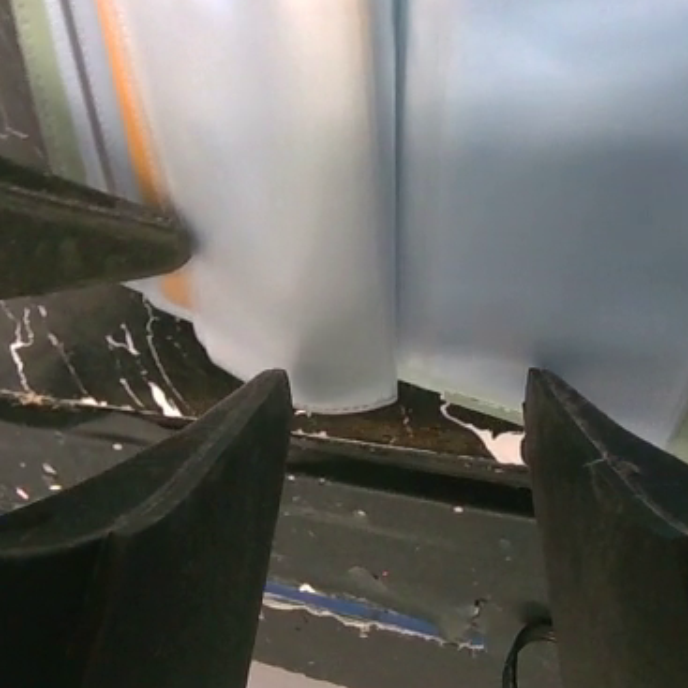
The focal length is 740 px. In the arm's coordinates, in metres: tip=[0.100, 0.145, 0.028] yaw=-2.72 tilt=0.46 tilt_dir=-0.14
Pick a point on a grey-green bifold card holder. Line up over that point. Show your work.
Grey-green bifold card holder: at (473, 134)
Spot straight below the gripper: (429, 352)
Offset right in the picture ≈ 0.009 m
Offset up in the picture ≈ 0.053 m
Picture right, in the arm's axes = (cos(yaw), sin(yaw)) = (cos(-2.72), sin(-2.72)) = (-0.912, -0.409)
Picture up, in the arm's axes = (-sin(yaw), cos(yaw)) = (0.409, -0.912)
Move = offset right * picture right + offset up * picture up = 0.009 * (-0.912, -0.409) + 0.053 * (0.409, -0.912) = (0.013, -0.052) m
Target = tip + move = (0.100, 0.145) + (0.013, -0.052) = (0.113, 0.093) m
Distance to move = sqrt(0.013^2 + (-0.052)^2) = 0.054 m
Lined up to begin with (within 0.02 m)? 0.054 >= 0.02, so no
